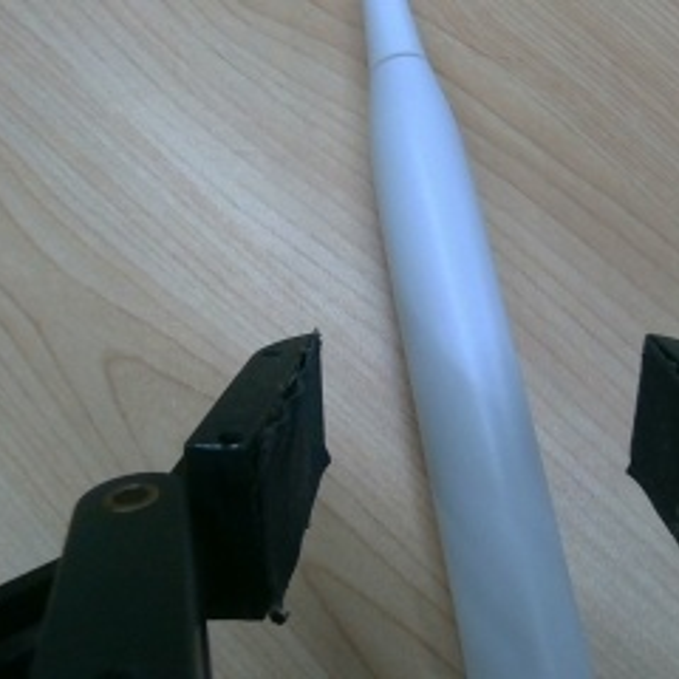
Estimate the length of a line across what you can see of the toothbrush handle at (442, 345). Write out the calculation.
Physical size: about 2.4 cm
Edges: (406, 353), (509, 333)
Size in the image = sqrt((509 - 406)^2 + (353 - 333)^2) = 105 px
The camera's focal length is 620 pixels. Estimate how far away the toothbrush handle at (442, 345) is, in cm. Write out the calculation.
Depth = focal length * physical size / size in the image = 620 * 2.4 / 105 = 14.2 cm
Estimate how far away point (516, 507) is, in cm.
12.8
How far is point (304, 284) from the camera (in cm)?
15.5
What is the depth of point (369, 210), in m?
0.16
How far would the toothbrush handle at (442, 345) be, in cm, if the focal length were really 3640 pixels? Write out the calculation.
Depth = focal length * physical size / size in the image = 3640 * 2.4 / 105 = 83.2 cm
